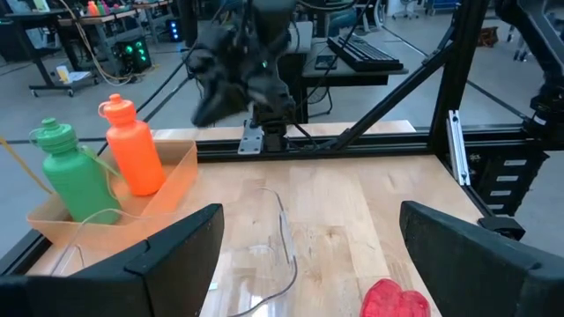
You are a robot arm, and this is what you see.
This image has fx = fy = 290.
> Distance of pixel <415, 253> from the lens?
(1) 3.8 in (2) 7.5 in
1
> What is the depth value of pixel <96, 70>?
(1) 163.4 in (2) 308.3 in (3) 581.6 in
1
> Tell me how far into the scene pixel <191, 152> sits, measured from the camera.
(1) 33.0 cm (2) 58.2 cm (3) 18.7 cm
2
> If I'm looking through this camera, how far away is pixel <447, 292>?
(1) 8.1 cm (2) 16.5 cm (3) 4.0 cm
1
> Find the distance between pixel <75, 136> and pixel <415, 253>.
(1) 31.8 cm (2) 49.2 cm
2
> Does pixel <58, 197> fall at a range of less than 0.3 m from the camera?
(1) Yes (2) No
2
